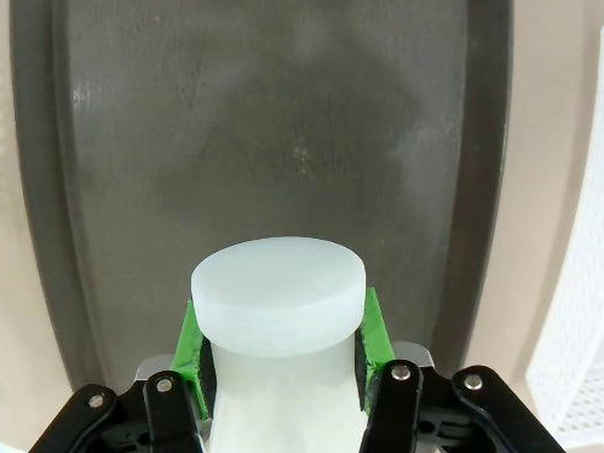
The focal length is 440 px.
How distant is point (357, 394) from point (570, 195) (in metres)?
0.221

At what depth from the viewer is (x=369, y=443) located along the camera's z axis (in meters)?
0.084

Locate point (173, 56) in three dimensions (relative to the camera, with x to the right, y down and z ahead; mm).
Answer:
(-73, -99, 233)

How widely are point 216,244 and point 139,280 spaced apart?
0.063m

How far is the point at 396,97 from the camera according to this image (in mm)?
239

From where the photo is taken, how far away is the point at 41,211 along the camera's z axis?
0.806 feet

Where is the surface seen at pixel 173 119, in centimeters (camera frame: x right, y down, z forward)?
(-7.6, -6.4, 24.7)

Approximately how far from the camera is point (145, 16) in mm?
224

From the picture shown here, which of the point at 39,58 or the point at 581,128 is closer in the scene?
the point at 39,58

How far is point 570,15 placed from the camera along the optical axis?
0.707 ft

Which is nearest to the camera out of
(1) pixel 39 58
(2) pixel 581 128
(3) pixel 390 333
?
(1) pixel 39 58

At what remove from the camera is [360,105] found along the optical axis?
241 millimetres

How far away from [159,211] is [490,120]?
0.209m

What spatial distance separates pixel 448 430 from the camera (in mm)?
100

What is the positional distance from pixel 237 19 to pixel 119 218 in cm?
14.6

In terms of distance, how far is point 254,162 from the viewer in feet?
0.837

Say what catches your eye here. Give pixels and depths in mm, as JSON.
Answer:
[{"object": "flask", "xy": [275, 297], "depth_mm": 118}, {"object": "tray", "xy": [254, 102], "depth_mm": 242}]

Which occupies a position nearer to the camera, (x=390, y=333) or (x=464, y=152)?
(x=464, y=152)
